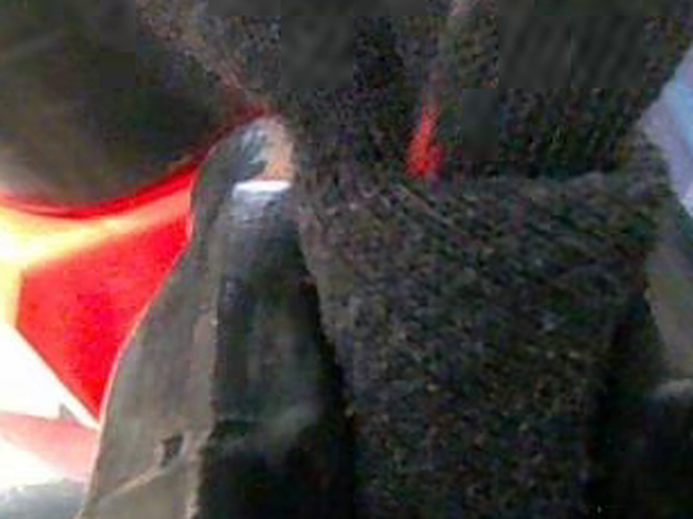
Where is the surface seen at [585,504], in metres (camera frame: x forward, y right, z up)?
(0.066, 0.017, -0.017)

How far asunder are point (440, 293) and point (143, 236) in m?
0.40

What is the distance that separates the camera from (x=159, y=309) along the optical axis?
0.225 feet

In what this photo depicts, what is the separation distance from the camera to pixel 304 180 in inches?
2.31

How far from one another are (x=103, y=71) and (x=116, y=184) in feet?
0.23

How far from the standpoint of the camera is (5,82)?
356 mm

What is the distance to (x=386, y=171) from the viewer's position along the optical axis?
0.185 feet

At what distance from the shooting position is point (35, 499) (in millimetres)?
316

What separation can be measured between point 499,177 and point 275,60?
0.02 m

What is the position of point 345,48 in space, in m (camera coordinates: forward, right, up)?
(0.055, 0.000, 0.013)

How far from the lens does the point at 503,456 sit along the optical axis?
0.06 meters

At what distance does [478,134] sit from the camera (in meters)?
0.06

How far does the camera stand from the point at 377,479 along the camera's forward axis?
0.204 ft

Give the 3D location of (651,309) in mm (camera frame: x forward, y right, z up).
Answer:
(63, 21, -3)

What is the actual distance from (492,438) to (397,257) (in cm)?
1.4

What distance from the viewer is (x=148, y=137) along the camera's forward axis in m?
0.40

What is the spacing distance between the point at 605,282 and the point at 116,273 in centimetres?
42.2

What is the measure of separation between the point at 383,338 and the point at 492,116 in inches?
0.61
